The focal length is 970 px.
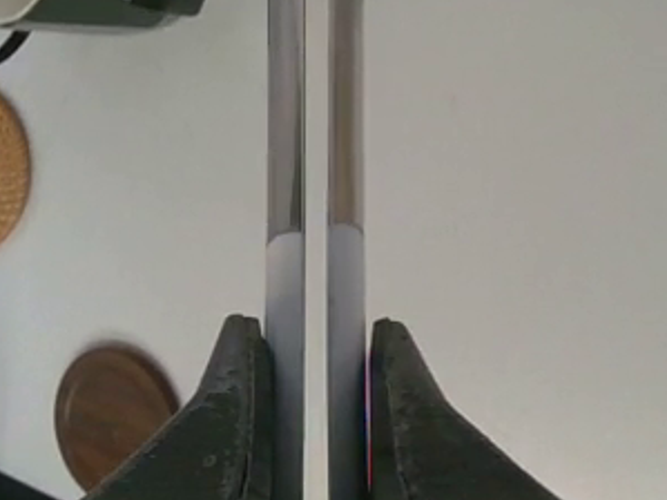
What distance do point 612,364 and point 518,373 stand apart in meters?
0.040

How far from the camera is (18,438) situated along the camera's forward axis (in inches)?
22.46

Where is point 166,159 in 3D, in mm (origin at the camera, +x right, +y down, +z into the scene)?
(-86, -47, 495)

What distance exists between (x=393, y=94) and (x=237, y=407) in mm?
334

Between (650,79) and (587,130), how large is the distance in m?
0.031

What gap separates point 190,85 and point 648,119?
0.742ft

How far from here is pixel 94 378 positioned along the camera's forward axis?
0.529 m

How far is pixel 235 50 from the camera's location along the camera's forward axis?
466 mm

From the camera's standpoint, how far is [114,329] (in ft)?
1.718

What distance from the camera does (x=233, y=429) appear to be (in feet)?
0.320

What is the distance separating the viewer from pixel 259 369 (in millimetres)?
118

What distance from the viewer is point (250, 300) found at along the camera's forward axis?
0.476 m

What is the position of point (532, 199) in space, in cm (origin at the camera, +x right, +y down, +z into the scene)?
(8.2, -2.1, 39.7)

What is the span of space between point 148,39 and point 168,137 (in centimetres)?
5.2

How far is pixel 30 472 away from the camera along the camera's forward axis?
0.568 m

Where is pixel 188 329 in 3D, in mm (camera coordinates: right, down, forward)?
(-75, 41, 498)

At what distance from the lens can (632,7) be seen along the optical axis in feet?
1.210
